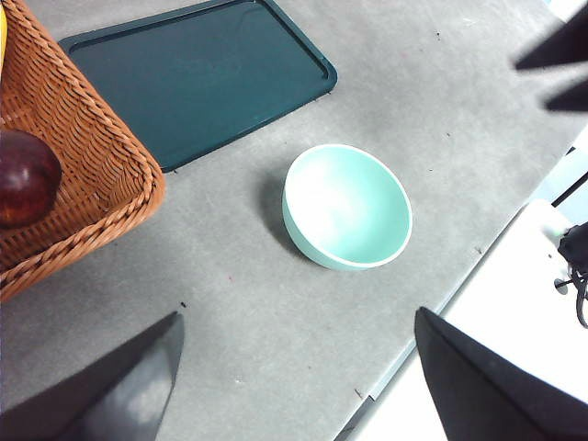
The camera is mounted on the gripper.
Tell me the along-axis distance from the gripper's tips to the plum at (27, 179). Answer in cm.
Approximately 16 centimetres.
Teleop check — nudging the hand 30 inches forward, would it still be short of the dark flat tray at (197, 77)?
No
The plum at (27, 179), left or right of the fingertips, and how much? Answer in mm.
It's 176 millimetres to the left.
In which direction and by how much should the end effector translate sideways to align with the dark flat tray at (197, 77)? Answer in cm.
It comes to 11 centimetres to the left.
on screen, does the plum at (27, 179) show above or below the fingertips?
The plum at (27, 179) appears above the fingertips in the picture.
